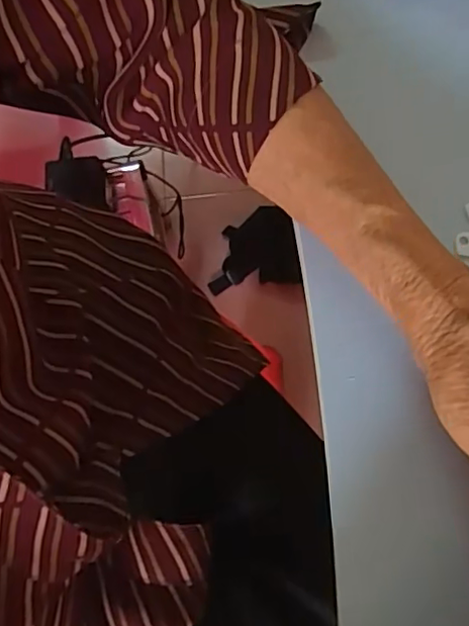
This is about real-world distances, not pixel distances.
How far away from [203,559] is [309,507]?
0.085 meters

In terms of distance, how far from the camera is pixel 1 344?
0.951ft

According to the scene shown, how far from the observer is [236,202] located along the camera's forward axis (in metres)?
1.073

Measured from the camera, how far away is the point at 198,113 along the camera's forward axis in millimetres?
263

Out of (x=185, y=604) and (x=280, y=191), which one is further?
(x=185, y=604)

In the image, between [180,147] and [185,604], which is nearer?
[180,147]

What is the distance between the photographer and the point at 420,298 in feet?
0.686

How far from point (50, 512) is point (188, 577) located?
11.2 cm

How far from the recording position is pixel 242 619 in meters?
0.370

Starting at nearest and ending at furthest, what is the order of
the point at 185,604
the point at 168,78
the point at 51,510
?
the point at 168,78
the point at 51,510
the point at 185,604

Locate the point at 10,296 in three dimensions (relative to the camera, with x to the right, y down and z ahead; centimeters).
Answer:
(-9.9, -1.0, 29.0)

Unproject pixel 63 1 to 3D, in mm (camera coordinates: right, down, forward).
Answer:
(-66, -124, 230)

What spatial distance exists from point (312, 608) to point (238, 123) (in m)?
0.282

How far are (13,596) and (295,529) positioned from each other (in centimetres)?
17.7

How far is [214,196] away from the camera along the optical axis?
1088 mm

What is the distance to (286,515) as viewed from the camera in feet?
1.358

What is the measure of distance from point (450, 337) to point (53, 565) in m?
0.215

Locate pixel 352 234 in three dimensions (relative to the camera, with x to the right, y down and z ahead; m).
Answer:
(0.049, -0.033, 0.232)

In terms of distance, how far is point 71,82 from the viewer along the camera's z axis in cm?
28.9

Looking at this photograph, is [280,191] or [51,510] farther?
[51,510]

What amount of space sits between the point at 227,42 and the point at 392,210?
105mm

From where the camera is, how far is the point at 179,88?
0.858 feet

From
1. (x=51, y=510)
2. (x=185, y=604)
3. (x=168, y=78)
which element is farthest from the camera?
(x=185, y=604)
